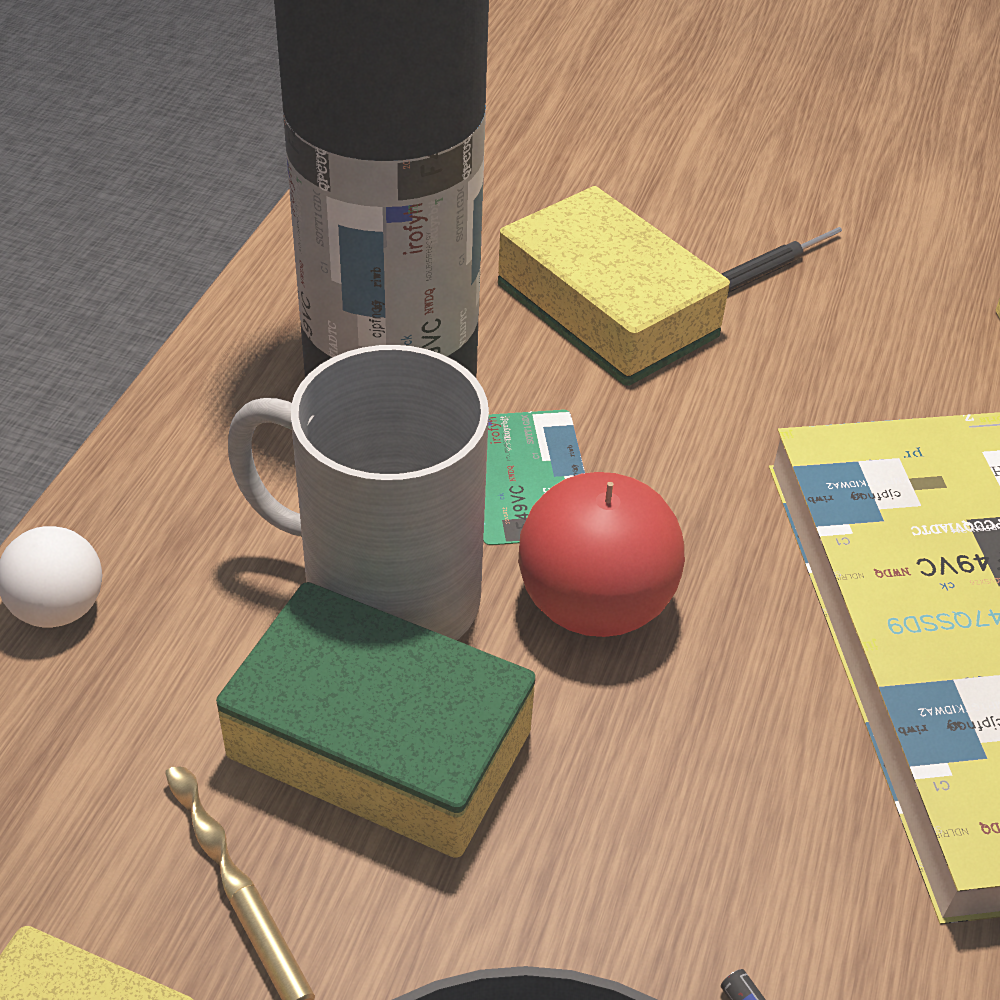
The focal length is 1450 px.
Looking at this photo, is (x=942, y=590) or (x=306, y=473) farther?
(x=942, y=590)

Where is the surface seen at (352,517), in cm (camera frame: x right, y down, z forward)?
(-5.6, 0.7, 55.3)

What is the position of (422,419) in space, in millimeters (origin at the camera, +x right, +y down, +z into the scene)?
(-33, -34, 611)

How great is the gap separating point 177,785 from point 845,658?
0.284m

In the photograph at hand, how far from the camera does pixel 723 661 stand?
0.622 meters

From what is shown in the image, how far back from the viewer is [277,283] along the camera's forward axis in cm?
78.9

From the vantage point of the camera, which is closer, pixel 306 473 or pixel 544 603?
pixel 306 473

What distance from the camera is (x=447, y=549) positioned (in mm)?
576

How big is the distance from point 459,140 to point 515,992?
34.3 centimetres

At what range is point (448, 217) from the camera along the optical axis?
0.634 meters

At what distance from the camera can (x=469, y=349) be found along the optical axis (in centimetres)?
70.8

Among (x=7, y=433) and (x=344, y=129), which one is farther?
(x=7, y=433)

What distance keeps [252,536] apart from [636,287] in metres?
0.233

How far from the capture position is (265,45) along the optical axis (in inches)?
91.42

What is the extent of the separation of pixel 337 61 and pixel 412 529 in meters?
0.187

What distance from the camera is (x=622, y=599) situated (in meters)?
0.589

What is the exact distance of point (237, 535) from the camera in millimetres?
662
